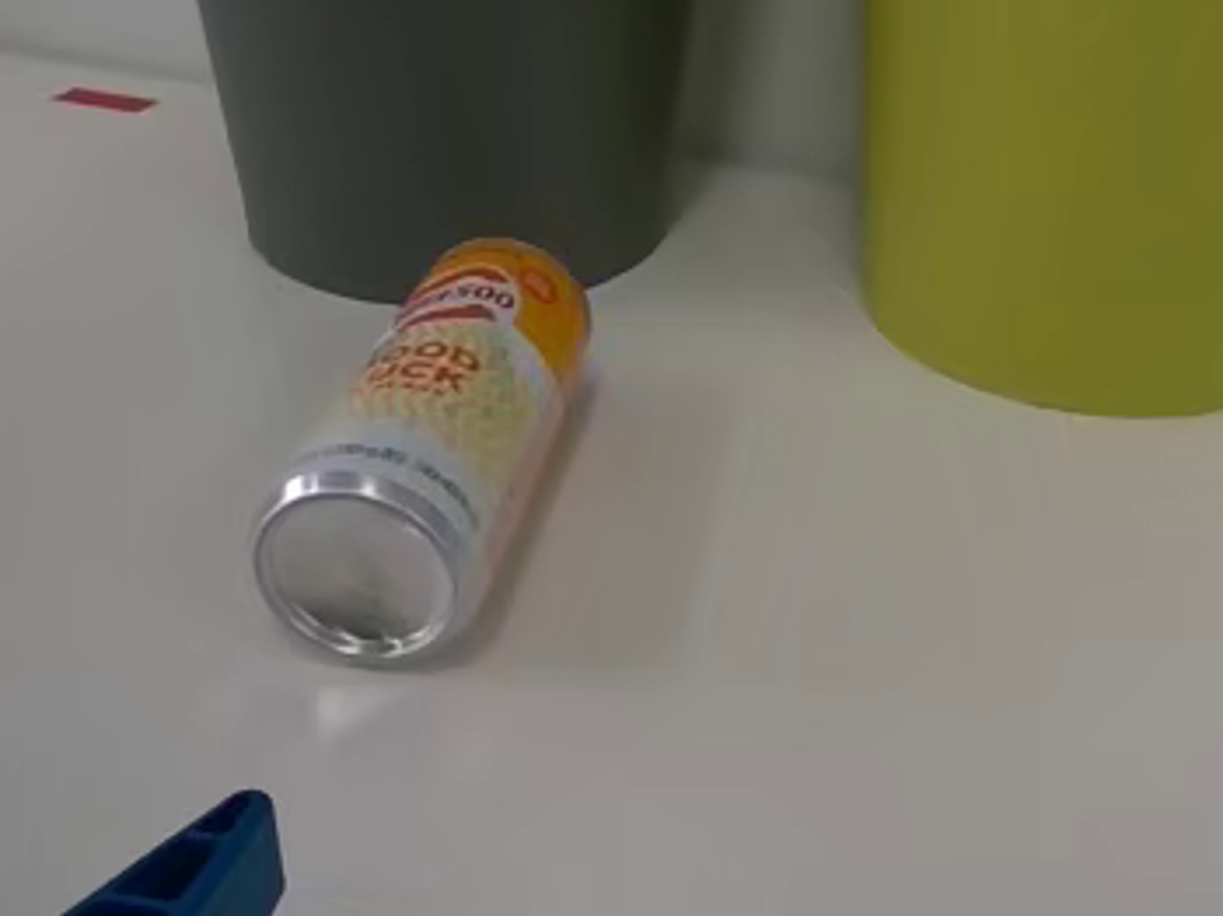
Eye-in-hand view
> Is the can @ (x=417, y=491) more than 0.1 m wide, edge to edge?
No.
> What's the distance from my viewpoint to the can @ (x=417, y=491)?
0.296 m.
